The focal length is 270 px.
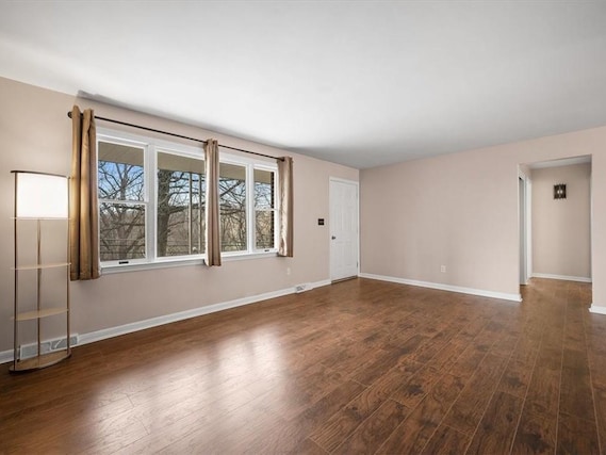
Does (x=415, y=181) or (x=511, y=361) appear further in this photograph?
(x=415, y=181)

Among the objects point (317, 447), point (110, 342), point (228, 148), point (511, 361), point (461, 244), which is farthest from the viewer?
point (461, 244)

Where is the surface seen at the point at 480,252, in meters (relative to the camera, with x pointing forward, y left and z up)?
(4.59, -3.05, -0.42)

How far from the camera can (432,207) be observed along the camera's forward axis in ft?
17.0

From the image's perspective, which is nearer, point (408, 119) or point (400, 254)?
point (408, 119)

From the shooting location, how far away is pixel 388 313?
3639 mm

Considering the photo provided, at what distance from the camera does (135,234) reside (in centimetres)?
321

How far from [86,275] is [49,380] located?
3.01 feet

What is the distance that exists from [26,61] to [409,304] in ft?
16.3

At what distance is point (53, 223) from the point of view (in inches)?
104

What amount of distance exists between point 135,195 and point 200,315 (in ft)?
5.63

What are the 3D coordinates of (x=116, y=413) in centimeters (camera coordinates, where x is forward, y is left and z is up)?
(172, 118, -119)

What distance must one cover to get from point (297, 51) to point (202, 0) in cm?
71

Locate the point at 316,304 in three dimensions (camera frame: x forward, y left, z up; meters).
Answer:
(4.12, -0.21, -1.17)

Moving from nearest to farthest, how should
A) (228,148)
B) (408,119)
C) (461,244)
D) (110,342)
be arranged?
(110,342) → (408,119) → (228,148) → (461,244)

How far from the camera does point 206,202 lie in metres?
3.60

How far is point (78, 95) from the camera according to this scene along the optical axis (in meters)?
2.74

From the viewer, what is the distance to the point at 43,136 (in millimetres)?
2587

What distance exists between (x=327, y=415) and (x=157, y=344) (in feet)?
6.40

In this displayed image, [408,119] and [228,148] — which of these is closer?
[408,119]

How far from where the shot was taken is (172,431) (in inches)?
61.8

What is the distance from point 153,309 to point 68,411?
1.52 meters

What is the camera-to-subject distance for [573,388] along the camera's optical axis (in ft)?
6.35
